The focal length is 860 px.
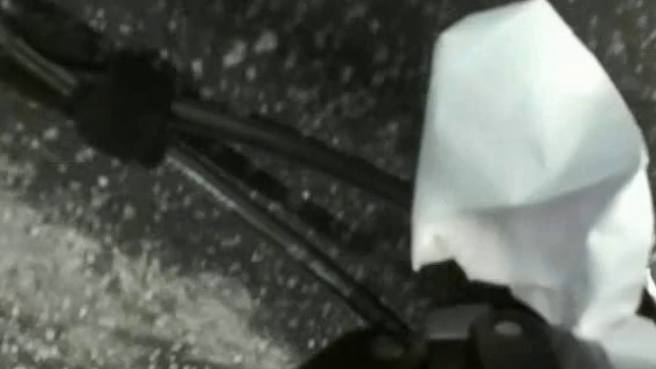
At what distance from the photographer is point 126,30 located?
0.17 metres

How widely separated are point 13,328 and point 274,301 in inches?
2.47

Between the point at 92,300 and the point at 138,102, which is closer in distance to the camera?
the point at 138,102

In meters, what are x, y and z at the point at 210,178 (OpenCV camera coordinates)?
(-0.024, -0.001, 0.181)

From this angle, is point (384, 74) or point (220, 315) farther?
point (220, 315)

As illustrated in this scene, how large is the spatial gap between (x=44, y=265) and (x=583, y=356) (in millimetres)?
124

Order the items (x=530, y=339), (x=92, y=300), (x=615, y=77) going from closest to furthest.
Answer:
(x=530, y=339), (x=615, y=77), (x=92, y=300)

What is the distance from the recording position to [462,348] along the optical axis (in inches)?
4.80

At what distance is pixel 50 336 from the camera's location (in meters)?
0.21

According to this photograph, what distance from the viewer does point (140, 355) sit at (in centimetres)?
20.6

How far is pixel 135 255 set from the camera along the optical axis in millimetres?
192

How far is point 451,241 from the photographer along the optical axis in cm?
14.0

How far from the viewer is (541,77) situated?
0.13 m

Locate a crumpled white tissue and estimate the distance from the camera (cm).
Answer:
[530,131], 12.8 cm

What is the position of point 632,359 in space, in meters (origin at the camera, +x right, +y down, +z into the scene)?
(0.043, 0.025, 0.118)

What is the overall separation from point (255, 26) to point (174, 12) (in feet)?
0.05

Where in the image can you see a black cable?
(273, 144)

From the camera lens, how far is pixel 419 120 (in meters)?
0.17
